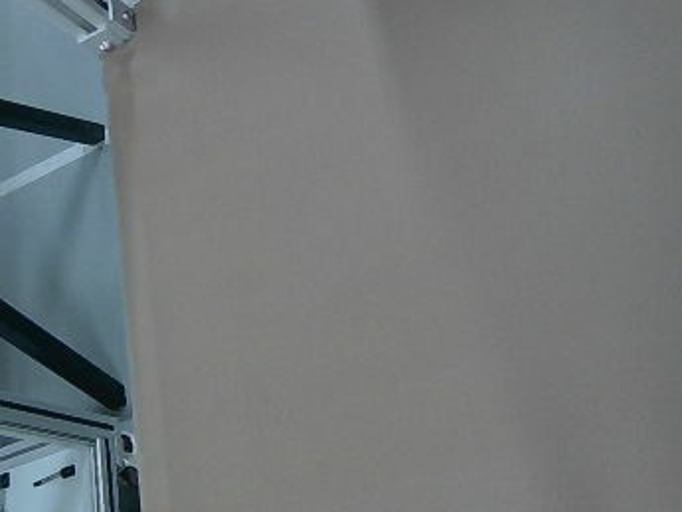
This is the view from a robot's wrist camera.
which farther point column 463, row 242 vs point column 149, row 299: point column 149, row 299
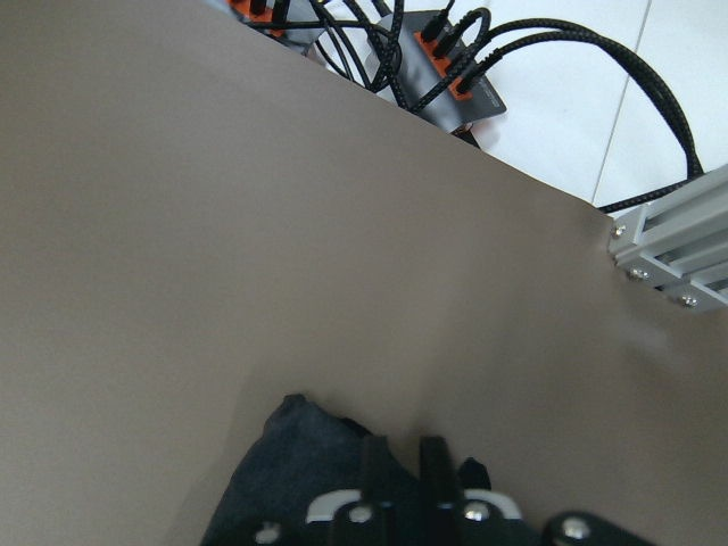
which farther point column 221, row 304 vs point column 654, row 272: point column 654, row 272
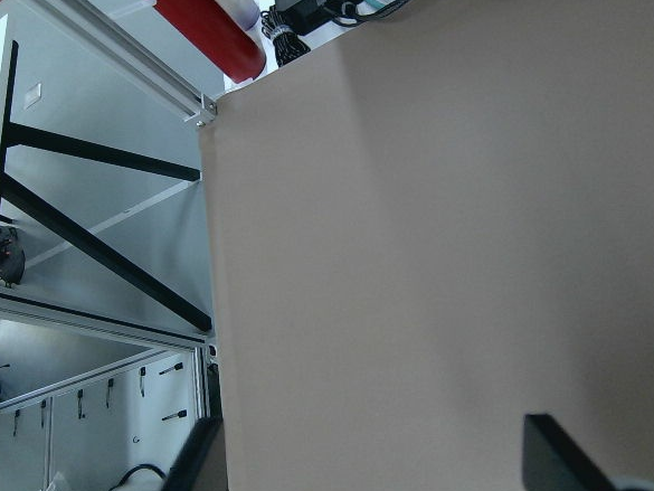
which farther point column 340, row 468 vs point column 244, row 211: point column 244, row 211
